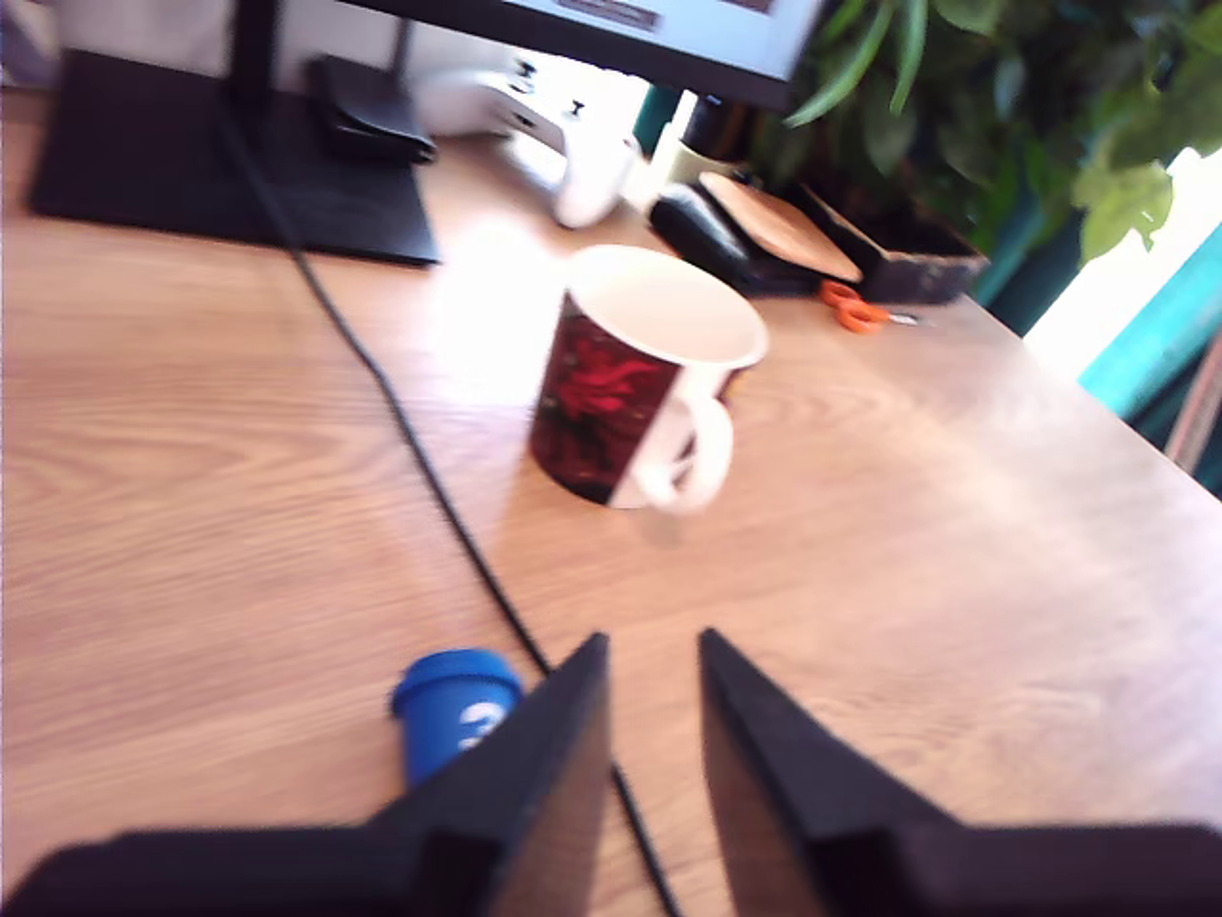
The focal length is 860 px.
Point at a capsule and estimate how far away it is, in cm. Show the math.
Pixel: (455, 709)
Edges: (403, 732), (505, 661)
Apparent size = √((505 − 403)² + (732 − 661)²) = 124 px
True size ≈ 3.2 cm
Distance from the camera = focal length × true size ÷ apparent size = 860 × 3.2 ÷ 124 = 22.2 cm
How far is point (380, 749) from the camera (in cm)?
24.6
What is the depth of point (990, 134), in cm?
59.5
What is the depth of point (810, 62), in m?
0.529
